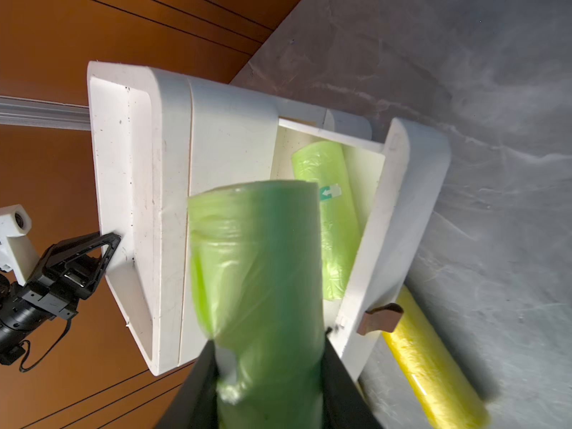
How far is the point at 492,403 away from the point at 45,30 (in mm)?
745

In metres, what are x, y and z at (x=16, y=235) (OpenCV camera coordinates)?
(-0.326, 0.024, 0.267)

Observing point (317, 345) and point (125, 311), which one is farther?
point (125, 311)

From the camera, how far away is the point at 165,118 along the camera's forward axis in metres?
0.146

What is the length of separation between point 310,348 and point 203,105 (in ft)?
0.490

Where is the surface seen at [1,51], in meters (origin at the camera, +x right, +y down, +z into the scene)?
(-0.489, -0.261, 0.374)

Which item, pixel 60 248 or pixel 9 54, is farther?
pixel 9 54

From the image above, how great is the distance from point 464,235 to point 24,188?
836mm

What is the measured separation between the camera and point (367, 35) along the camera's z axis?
1.005 feet

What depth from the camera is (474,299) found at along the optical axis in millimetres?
252

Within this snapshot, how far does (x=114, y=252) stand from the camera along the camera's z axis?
0.348 metres

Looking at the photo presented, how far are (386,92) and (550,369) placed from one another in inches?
11.28

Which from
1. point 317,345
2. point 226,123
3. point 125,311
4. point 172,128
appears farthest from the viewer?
point 125,311

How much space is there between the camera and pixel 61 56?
41.0cm

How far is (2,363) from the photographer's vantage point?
302 millimetres

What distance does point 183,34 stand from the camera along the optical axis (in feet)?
1.390

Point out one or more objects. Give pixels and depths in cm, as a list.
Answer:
- light green roll (256, 260): 7.0 cm

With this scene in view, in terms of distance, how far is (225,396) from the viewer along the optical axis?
0.073m
